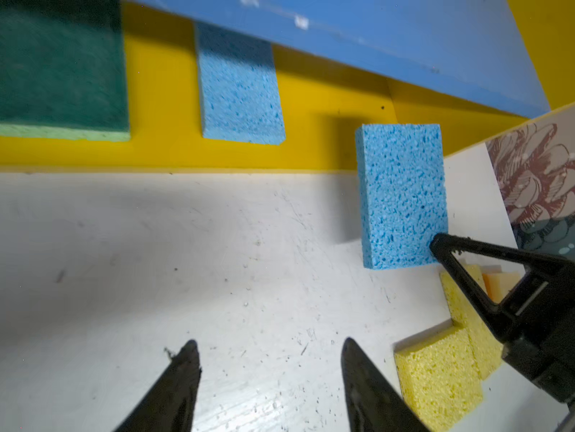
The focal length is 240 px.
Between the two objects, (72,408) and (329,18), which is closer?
(329,18)

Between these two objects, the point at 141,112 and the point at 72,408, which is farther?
the point at 141,112

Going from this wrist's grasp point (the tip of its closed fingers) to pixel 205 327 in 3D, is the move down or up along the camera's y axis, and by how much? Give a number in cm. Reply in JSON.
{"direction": "down", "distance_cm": 3.0}

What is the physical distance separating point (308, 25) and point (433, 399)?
33.2 centimetres

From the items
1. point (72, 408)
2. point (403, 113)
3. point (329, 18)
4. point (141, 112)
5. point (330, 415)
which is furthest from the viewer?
point (403, 113)

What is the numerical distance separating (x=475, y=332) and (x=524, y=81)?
0.888ft

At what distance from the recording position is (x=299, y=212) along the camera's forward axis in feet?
0.816

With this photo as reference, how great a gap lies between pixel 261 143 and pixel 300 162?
46mm

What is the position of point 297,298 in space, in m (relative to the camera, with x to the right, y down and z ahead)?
(0.008, 0.071, 0.226)

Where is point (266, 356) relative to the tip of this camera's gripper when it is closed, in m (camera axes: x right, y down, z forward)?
(-0.010, 0.058, 0.105)

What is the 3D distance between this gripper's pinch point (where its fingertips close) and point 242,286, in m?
0.111

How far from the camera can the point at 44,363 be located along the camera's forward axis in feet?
0.430

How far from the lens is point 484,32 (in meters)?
0.197

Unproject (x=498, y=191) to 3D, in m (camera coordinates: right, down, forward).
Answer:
(0.409, -0.045, 0.506)

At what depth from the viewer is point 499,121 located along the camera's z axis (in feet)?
0.872

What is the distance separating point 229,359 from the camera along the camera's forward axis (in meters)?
0.184

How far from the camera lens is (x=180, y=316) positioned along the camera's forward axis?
173 millimetres

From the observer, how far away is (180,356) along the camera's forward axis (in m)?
0.080

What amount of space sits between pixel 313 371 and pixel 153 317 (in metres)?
0.143

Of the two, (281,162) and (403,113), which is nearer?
(281,162)

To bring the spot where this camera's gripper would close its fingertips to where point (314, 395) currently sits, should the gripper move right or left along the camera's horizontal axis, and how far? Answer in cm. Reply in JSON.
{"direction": "right", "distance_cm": 3.0}

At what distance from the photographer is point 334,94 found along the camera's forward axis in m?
0.294

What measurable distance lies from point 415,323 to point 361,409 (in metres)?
0.260

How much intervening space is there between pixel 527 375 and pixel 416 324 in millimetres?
147

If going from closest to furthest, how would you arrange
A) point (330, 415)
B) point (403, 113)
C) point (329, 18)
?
point (329, 18) < point (330, 415) < point (403, 113)

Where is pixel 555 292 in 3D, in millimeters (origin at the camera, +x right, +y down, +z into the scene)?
(168, 45, 168)

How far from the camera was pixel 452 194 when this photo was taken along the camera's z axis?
16.31 inches
